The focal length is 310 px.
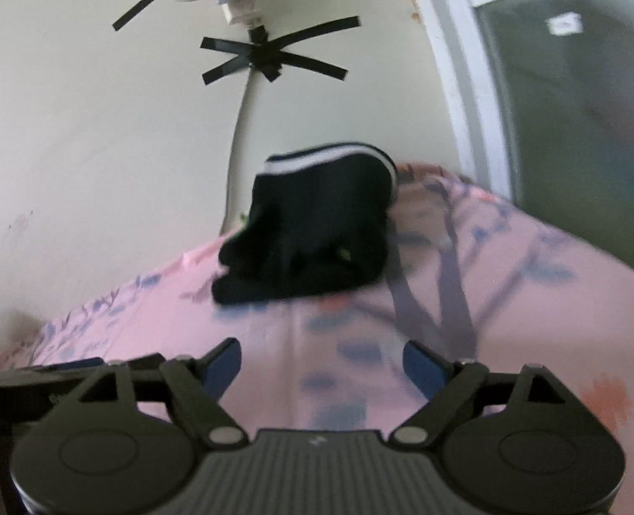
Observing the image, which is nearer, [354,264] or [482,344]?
[482,344]

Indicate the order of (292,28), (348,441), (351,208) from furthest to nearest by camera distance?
(292,28)
(351,208)
(348,441)

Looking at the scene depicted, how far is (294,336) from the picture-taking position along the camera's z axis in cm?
22.0

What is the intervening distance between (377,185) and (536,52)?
0.247m

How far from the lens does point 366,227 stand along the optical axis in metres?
0.233

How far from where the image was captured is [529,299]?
0.166m

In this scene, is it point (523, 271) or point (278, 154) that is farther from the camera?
point (278, 154)

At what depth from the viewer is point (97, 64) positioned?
0.315 m

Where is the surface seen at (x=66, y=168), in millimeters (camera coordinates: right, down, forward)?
(-400, -147, 365)

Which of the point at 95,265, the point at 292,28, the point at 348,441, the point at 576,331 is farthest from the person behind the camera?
the point at 95,265

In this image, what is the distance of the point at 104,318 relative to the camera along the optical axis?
1.330 ft

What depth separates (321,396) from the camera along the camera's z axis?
0.164m

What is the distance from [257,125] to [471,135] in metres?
0.313

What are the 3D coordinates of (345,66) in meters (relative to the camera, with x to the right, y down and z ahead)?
(0.039, -0.273, 0.385)

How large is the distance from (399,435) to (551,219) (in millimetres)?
397

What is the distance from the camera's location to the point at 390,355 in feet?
0.569

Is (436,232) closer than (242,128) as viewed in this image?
Yes

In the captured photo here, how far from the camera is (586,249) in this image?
0.581 feet

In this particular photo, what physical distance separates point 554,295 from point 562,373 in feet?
0.206

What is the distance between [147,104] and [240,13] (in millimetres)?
181

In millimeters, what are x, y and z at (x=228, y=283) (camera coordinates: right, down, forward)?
(-83, 24, 286)

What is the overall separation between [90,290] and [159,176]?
10.09 inches

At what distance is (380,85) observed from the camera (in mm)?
403
